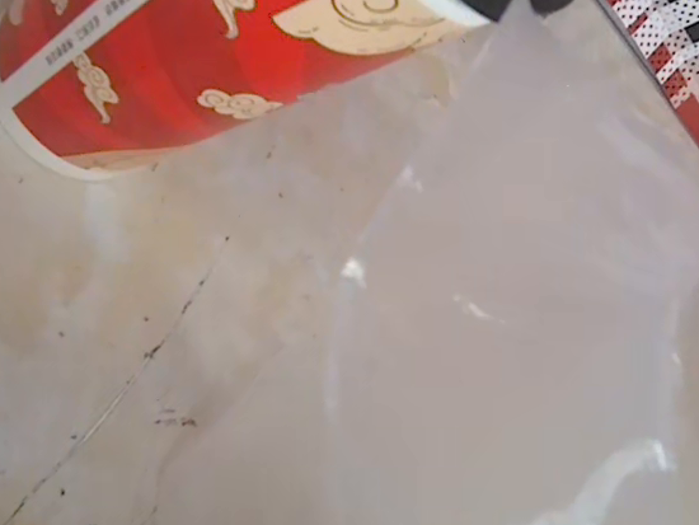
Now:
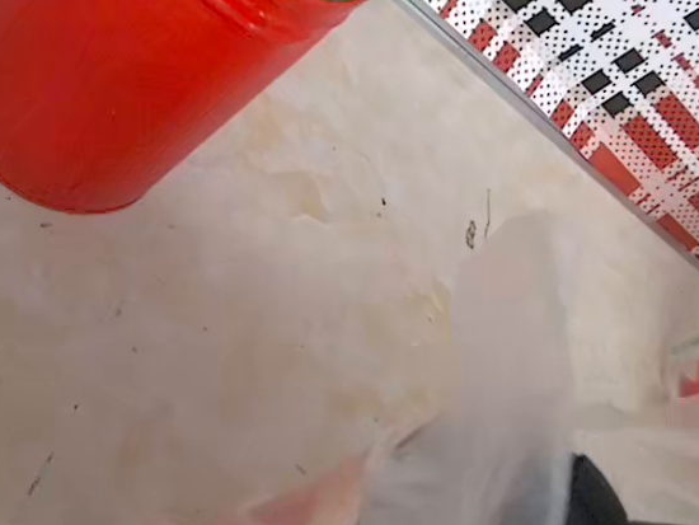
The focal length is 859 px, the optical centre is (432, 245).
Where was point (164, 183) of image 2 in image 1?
hidden
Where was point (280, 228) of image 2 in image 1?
[412, 108]
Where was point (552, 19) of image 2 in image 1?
out of view
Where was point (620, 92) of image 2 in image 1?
out of view
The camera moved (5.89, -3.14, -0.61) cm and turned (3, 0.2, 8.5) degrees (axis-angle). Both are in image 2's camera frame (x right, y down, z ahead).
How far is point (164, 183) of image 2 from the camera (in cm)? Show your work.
Same point in image 1: hidden, so can't triangulate
Estimated depth: about 39.5 cm
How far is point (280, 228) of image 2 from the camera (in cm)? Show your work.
Same point in image 1: (412, 108)
Lens distortion: small, but non-square pixels can throw off triangulation
Estimated depth: about 44.1 cm
